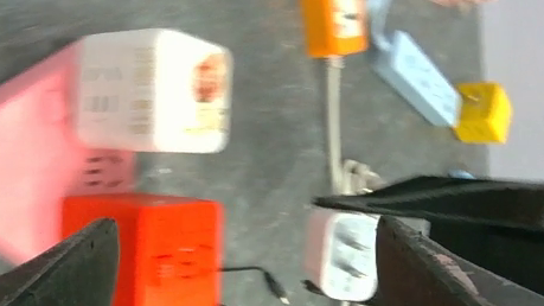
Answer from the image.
Operator: How far do I shift left or right to line up with the white plug @ x=338, y=230? Use m.
Robot: right: 0.045 m
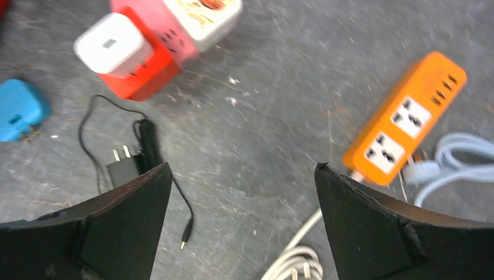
Operator: How far do I shift left or right to line up with the blue plug? Use m.
Robot: left: 0.254 m
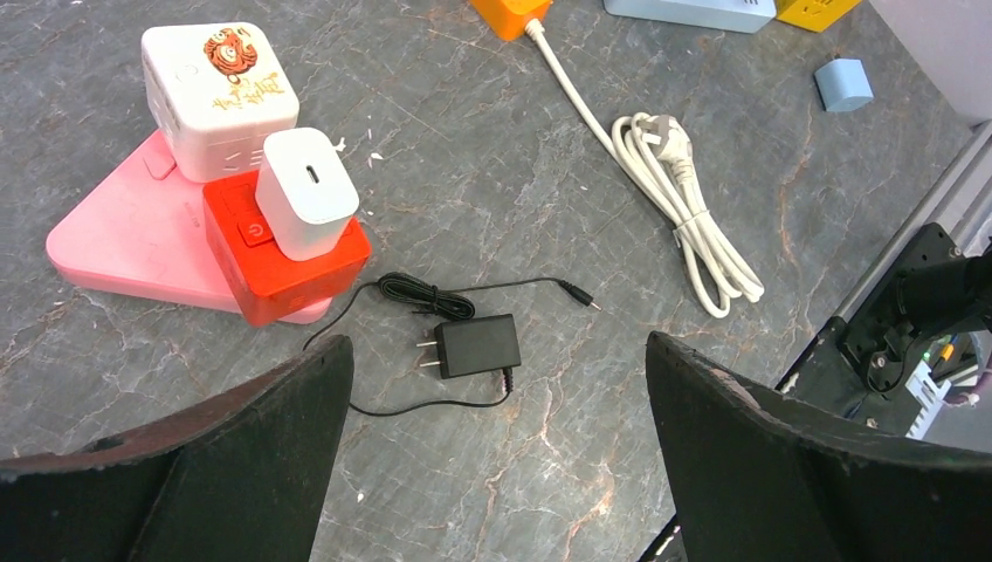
Operator: How far do I shift left or right to line up with the black adapter @ x=476, y=342? Use m.
Robot: left: 0.015 m
